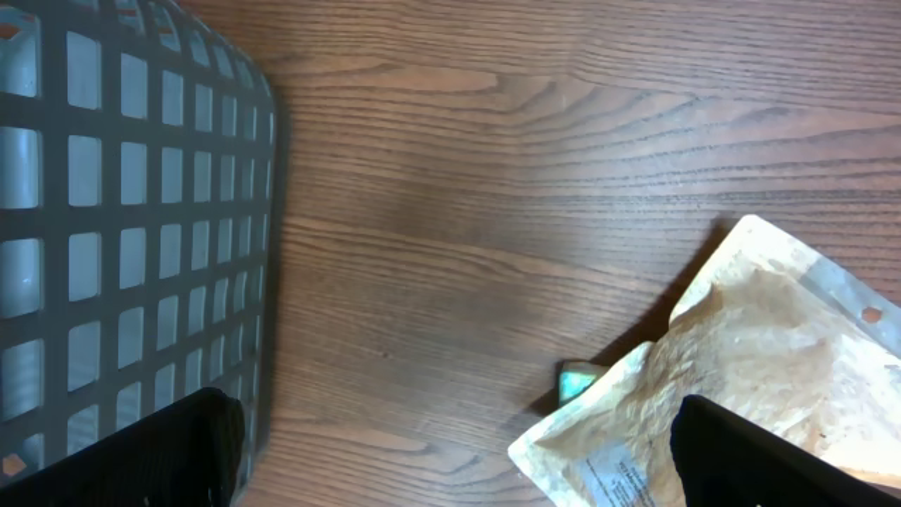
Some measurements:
If the teal packet at pixel (577, 380) were mistakenly moved to exactly where the tan paper pouch at pixel (762, 368) is, would it shift to the right or left? Right
With the camera held level facing south, which way from centre lies the tan paper pouch at pixel (762, 368), east or west? West
